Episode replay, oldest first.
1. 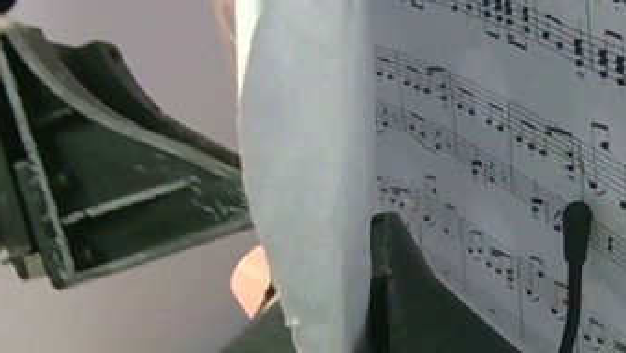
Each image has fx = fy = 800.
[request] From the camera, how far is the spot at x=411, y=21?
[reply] 8.1 inches
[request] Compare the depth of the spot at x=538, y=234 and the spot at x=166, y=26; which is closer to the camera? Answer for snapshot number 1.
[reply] the spot at x=538, y=234
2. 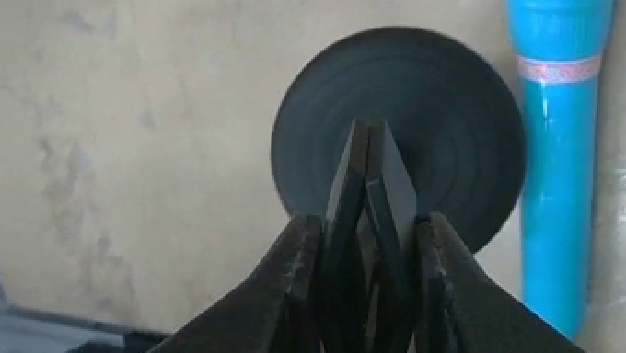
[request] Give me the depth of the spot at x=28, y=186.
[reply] 29.5 inches
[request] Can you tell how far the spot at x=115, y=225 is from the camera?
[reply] 26.4 inches
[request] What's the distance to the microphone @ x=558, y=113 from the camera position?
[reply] 13.1 inches
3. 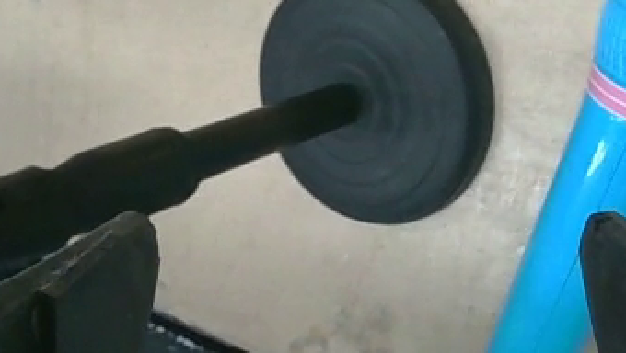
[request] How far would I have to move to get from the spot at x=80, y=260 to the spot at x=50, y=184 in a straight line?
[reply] 4.3 inches
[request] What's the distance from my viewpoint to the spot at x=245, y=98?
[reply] 15.1 inches
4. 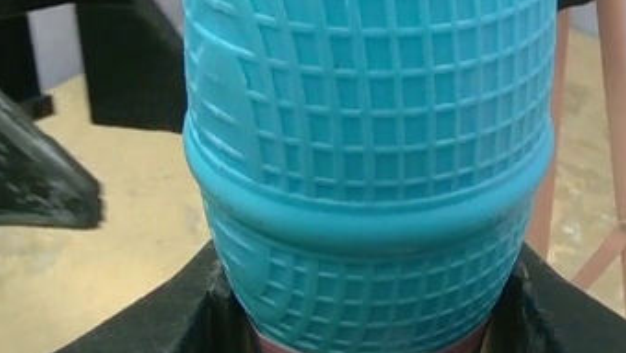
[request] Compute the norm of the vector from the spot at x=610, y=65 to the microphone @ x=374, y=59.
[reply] 12.8 inches
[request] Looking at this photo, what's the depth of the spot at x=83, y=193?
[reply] 9.1 inches
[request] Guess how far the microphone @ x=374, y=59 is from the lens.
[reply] 2.9 inches
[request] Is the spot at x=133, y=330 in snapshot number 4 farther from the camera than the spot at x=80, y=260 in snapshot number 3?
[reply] no
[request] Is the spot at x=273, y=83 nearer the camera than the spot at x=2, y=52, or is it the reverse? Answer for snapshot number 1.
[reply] the spot at x=273, y=83
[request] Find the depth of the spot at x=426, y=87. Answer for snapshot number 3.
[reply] 11.7 inches
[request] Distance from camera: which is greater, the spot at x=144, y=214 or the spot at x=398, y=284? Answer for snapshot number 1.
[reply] the spot at x=144, y=214
